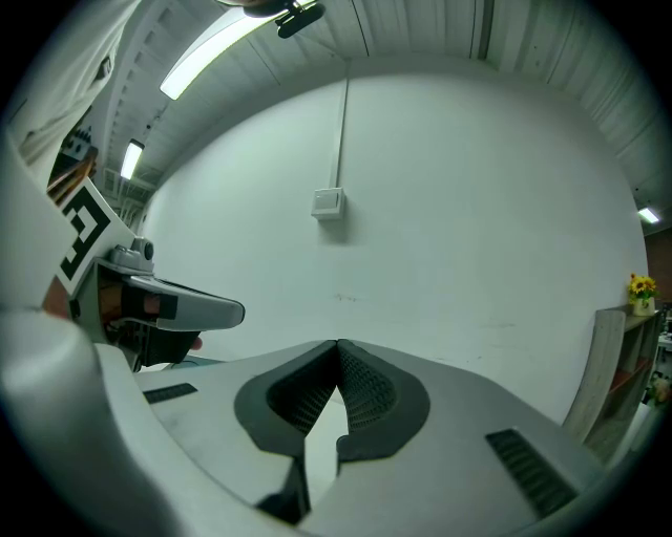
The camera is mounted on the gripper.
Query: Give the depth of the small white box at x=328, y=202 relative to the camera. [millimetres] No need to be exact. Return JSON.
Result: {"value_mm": 433}
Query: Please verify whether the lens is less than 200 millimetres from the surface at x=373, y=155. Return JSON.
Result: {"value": false}
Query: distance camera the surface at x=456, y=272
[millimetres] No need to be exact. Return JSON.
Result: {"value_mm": 347}
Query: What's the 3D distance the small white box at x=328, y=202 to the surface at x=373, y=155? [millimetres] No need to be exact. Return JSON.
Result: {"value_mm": 236}
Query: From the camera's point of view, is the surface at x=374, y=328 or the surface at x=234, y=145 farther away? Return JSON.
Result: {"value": "surface at x=234, y=145"}
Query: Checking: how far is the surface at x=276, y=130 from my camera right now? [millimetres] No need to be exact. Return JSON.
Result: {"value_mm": 642}
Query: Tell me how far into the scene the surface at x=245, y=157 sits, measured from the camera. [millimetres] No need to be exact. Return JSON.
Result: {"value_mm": 689}
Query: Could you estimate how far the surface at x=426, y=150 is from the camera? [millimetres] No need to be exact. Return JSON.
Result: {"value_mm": 403}
